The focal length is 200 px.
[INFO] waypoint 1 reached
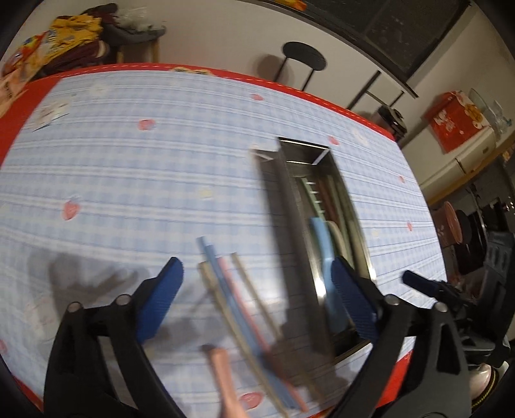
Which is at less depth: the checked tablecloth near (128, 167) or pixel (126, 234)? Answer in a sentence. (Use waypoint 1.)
Comparing the checked tablecloth near (128, 167) and pixel (126, 234), the smaller distance from the camera belongs to pixel (126, 234).
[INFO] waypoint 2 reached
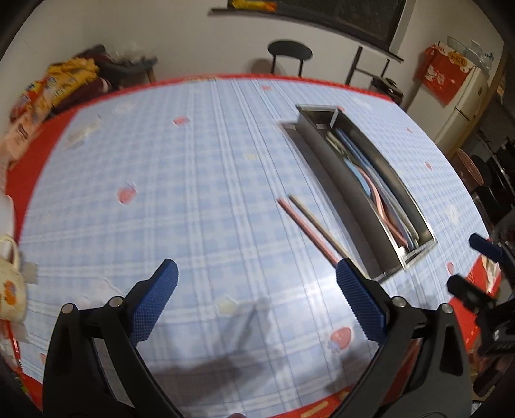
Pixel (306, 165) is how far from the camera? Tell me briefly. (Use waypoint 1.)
Pixel (306, 165) sits 31.3cm from the camera.
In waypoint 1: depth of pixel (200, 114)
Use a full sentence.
The distance between the camera and pixel (200, 114) comes out to 28.7cm.
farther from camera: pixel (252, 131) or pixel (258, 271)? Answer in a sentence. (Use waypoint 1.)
Seen from the camera, of pixel (252, 131) and pixel (258, 271) the further one is pixel (252, 131).
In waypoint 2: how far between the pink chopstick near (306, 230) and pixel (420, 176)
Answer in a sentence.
The distance from the pink chopstick near (306, 230) to pixel (420, 176) is 32.9cm.
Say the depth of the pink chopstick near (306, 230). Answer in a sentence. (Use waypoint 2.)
The pink chopstick near (306, 230) appears at a camera distance of 21.3cm.
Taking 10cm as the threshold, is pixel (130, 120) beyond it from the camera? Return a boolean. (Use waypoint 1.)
true
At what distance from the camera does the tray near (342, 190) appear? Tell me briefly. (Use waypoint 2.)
From the lens, the tray near (342, 190) is about 24.8cm away.
